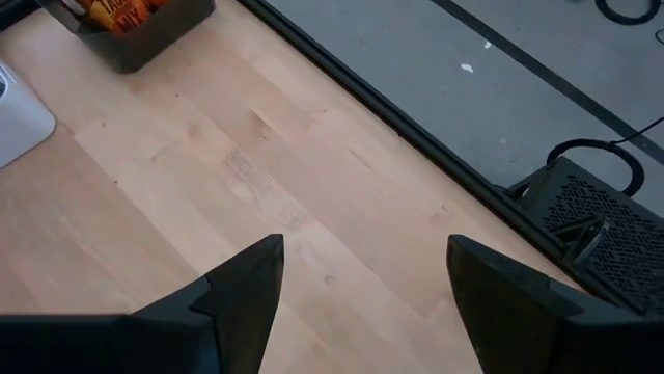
### What distance separates point (371, 358) from the camera?
[a] 36.5 cm
[b] 56.9 cm
a

### what's the gap in depth from point (624, 326) to point (411, 258)
[a] 35.0 cm
[b] 19.1 cm
a

### From this vantage point, how far off is point (115, 41)?
[a] 84.3 cm
[b] 10.0 cm
[c] 41.5 cm
[d] 20.4 cm
c

### I need to know: is point (617, 258) nearer the camera than point (198, 108) is?
[a] Yes
[b] No
b

### Give me the range from the camera to point (516, 226).
[a] 40.9 cm
[b] 84.9 cm
[c] 28.4 cm
[d] 59.0 cm
a

### Please give distance of point (624, 326) from point (516, 226).
[a] 40.4 cm
[b] 9.8 cm
[c] 19.9 cm
a

